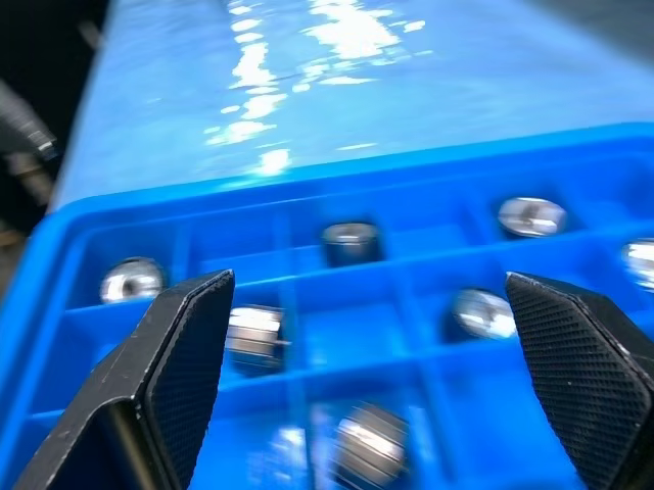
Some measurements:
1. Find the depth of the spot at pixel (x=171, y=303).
approximately 76 millimetres
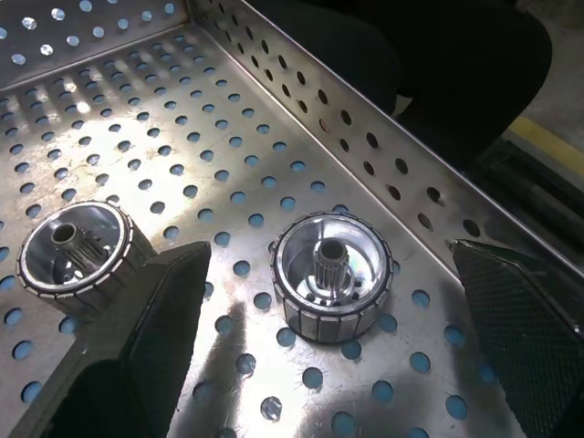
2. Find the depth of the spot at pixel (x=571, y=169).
approximately 896 millimetres
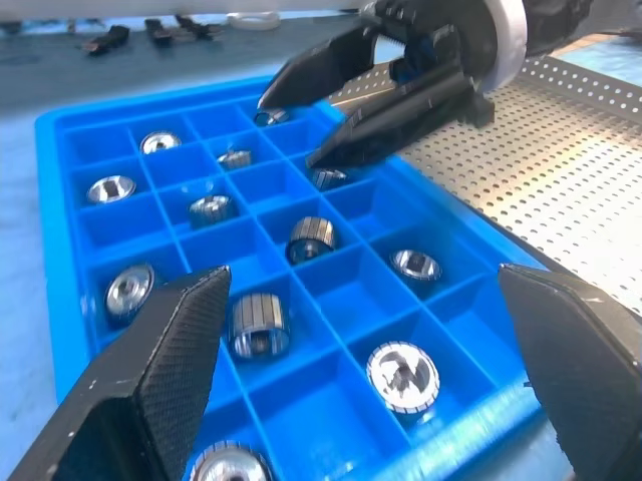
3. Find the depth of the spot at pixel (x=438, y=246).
approximately 270 millimetres
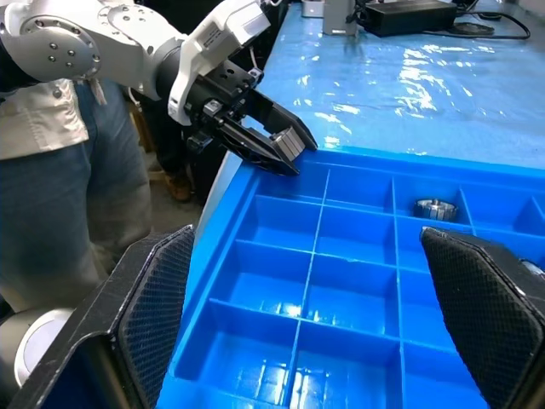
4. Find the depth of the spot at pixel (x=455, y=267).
approximately 85 millimetres
